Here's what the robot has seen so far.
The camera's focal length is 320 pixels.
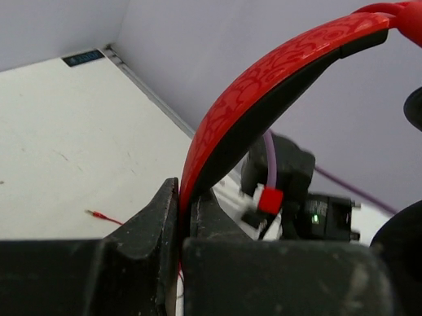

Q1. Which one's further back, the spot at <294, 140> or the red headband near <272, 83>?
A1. Farther: the spot at <294, 140>

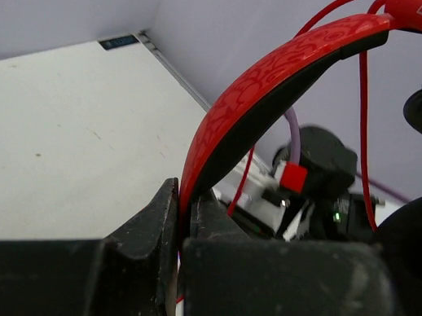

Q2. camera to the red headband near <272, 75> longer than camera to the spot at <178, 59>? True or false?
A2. False

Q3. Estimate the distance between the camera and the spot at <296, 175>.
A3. Maybe 0.296 meters.

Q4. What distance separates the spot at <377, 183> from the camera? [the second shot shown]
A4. It's roughly 0.688 meters from the lens.

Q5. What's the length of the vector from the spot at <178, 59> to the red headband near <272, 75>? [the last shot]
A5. Roughly 0.800 meters.

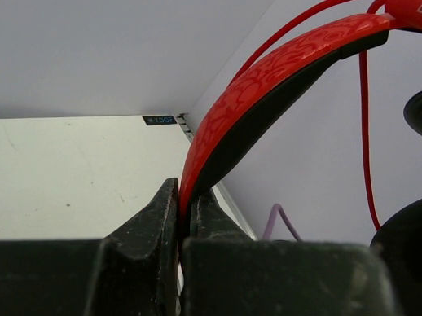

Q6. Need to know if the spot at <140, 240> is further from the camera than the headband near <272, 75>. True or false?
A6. False

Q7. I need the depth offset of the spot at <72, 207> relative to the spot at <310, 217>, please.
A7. Approximately -0.175 meters.

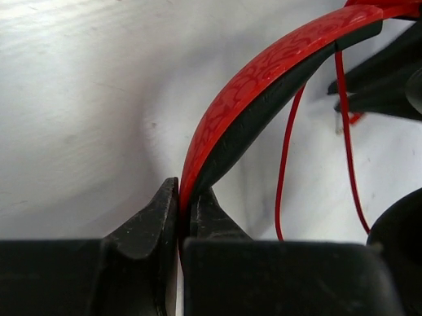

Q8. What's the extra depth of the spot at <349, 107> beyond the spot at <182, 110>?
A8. Looks like 0.057 meters.

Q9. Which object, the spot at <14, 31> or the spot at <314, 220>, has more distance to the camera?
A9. The spot at <314, 220> is further away.

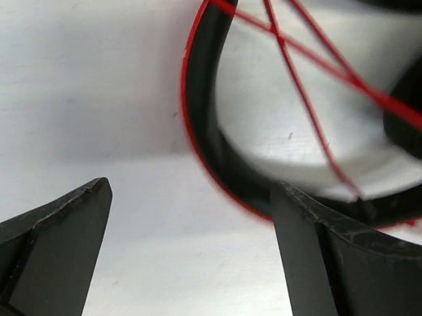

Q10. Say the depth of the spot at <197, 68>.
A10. Depth: 0.166 meters.

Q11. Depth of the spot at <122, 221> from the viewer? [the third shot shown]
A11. Around 0.638 meters.

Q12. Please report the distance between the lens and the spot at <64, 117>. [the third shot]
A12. 0.710 meters or so.

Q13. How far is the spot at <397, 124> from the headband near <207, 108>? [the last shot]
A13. 0.106 meters or so.

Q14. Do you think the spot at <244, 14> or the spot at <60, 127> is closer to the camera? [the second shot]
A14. The spot at <60, 127> is closer.

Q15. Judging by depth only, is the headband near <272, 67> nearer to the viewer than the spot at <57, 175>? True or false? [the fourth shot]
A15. True

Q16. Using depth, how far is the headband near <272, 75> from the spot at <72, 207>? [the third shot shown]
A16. It comes to 0.581 meters.

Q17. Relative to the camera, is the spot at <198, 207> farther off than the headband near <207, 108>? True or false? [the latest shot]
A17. True

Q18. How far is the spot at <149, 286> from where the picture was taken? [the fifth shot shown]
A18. 0.241 meters or so.

